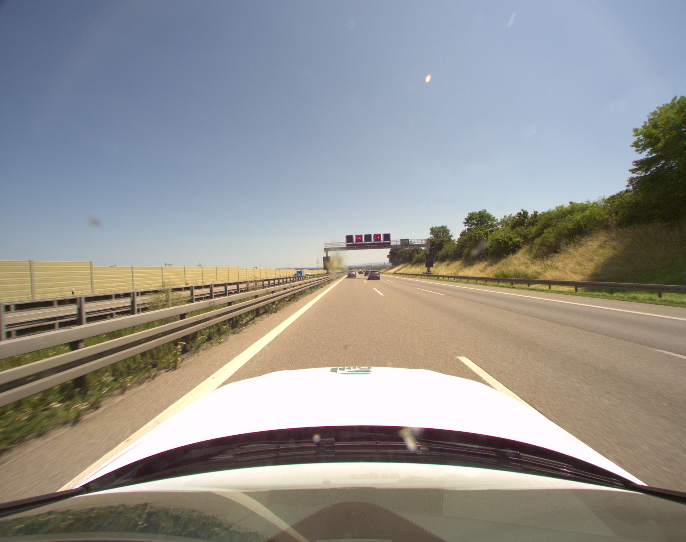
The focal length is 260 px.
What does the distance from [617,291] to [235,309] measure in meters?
18.7

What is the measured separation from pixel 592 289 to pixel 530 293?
459cm

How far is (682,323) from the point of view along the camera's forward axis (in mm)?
6571

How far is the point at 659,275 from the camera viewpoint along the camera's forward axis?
565 inches

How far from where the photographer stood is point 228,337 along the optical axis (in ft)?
19.5

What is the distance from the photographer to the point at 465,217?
51838 mm

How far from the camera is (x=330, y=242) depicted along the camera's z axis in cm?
5403

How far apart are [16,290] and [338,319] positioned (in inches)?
1189

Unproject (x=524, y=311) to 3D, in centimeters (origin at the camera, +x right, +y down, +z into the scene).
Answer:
(608, 143, 882)

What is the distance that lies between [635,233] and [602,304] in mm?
14827

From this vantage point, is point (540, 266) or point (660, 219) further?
point (540, 266)

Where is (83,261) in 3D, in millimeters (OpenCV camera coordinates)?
(-27425, -815, 26623)

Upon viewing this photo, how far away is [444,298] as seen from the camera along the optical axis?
13090 millimetres

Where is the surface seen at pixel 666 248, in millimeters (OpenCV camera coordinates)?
(19246, -1239, 15503)

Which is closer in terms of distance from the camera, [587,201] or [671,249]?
[671,249]

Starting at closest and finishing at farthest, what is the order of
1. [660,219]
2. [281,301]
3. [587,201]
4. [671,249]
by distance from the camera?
[281,301] < [671,249] < [660,219] < [587,201]

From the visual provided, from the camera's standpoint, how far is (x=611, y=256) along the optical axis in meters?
18.6

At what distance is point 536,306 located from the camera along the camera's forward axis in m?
9.99

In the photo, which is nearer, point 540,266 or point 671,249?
point 671,249

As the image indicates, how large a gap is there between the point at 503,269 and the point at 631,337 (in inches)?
939

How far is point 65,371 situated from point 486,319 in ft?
28.1

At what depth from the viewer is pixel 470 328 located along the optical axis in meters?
6.47

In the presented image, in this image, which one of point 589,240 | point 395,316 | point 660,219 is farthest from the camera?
point 589,240
